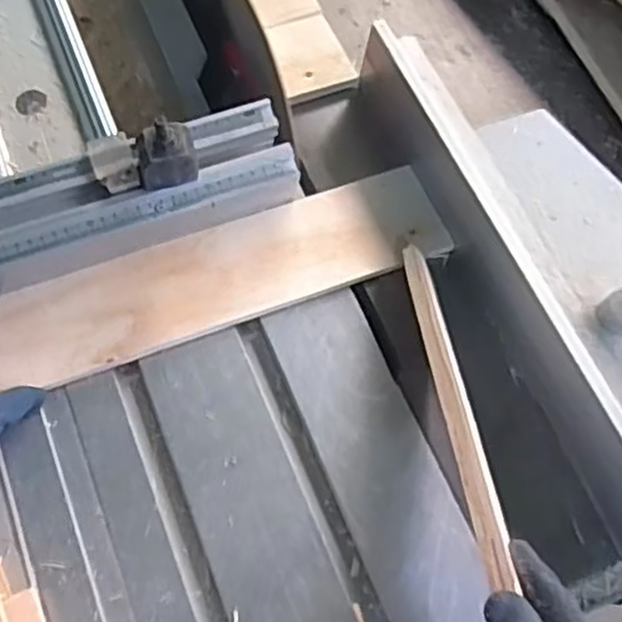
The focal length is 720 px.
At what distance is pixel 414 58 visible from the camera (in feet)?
2.206

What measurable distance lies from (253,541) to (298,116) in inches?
15.72

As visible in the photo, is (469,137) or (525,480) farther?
(469,137)

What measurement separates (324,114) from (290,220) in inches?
5.70

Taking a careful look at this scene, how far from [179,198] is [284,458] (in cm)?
22.5

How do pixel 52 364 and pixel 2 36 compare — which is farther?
pixel 2 36

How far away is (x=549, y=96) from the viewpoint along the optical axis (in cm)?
73.9

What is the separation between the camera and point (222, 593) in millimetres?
513

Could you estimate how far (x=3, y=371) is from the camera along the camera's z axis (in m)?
0.545

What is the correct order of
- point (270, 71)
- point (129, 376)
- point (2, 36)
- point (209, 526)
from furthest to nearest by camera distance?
point (2, 36) → point (270, 71) → point (129, 376) → point (209, 526)

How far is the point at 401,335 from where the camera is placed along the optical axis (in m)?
0.625

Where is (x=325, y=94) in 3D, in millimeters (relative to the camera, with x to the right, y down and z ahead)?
(13, -210, 706)

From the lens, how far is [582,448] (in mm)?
574

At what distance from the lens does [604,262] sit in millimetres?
611

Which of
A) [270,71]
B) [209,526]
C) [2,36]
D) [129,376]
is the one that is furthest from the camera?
[2,36]

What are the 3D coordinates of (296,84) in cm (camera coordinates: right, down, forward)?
(-1.5, -21.6, 69.2)

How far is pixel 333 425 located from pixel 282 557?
0.109 meters

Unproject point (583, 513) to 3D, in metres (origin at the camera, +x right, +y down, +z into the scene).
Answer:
(0.205, 0.154, 0.573)

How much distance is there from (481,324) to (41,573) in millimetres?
403

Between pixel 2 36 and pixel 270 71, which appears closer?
pixel 270 71

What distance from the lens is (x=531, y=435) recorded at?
589mm

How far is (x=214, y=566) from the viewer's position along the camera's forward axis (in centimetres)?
52.1

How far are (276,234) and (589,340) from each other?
26.1 cm
